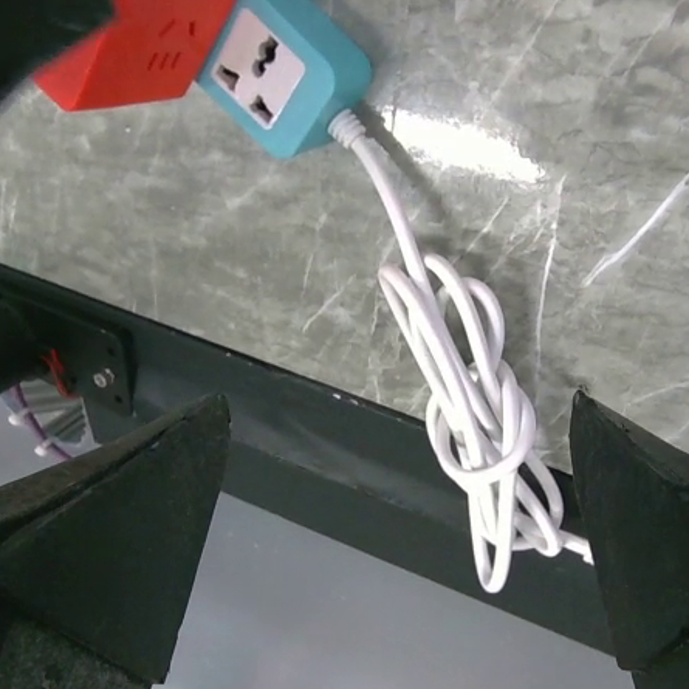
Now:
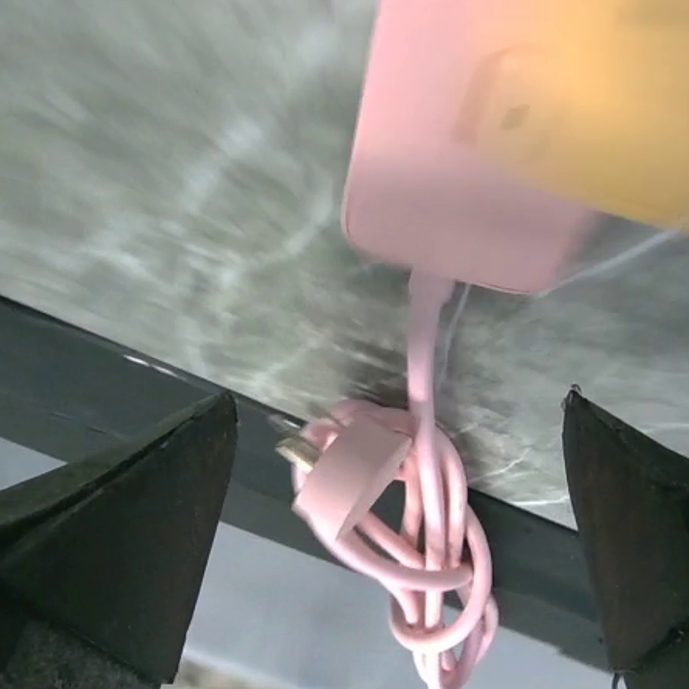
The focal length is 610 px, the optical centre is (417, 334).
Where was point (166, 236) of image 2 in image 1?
[362, 289]
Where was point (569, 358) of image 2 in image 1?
[614, 329]
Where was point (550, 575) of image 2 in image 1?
hidden
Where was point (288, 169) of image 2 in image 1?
[433, 230]
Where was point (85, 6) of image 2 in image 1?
[336, 163]
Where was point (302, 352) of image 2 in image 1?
hidden
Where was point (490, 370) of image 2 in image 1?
[566, 352]
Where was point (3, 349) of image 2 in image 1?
[246, 405]
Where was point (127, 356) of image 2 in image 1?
[327, 394]
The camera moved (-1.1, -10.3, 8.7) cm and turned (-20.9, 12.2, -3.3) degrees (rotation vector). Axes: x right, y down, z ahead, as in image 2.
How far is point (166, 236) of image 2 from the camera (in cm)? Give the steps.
Same point in image 1: (362, 289)
Lens distortion: small
Corrected for the turn = (362, 289) rotated by (20.9, -12.2, 3.3) degrees = (222, 31)
Parallax in y = 31 - 236 = -205 px
Pixels from centre = 31 - 334 = -303 px
Depth = (focal length * move down - pixels from centre * move ahead) / parallax = (610 * (-10.3) - (-303) * 8.7) / (-205) = (-6283 - (-2636.1)) / (-205) = -3646.9 / (-205) = 17.8 cm
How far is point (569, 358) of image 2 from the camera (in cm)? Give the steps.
Same point in image 1: (614, 329)
Lens distortion: small
Corrected for the turn = (614, 329) rotated by (20.9, -12.2, 3.3) degrees = (492, 109)
Parallax in y = 109 - 358 = -249 px
Pixels from centre = 109 - 334 = -225 px
Depth = (focal length * move down - pixels from centre * move ahead) / parallax = (610 * (-10.3) - (-225) * 8.7) / (-249) = (-6283 - (-1957.5)) / (-249) = -4325.5 / (-249) = 17.4 cm
